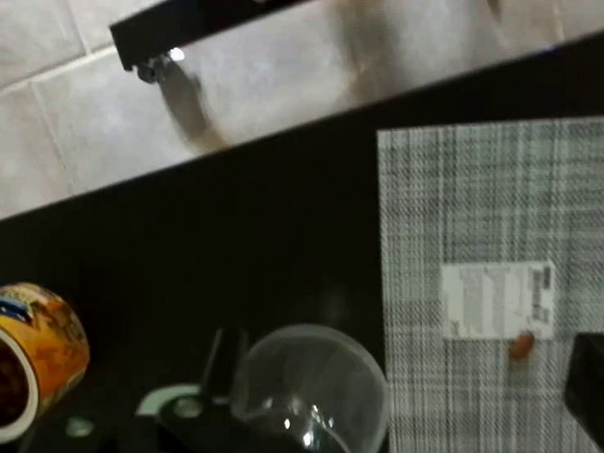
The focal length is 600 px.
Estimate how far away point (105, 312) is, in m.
0.407
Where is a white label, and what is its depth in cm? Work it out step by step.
Location: (497, 295)
Opposite edges: (442, 301), (553, 300)
Size in the image = √((553 − 442)² + (301 − 300)²) = 111 px
Physical size ≈ 6.1 cm
Depth = focal length × physical size / size in the image = 600 × 6.1 / 111 = 33.0 cm
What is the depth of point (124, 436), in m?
0.114
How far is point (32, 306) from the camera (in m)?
0.386
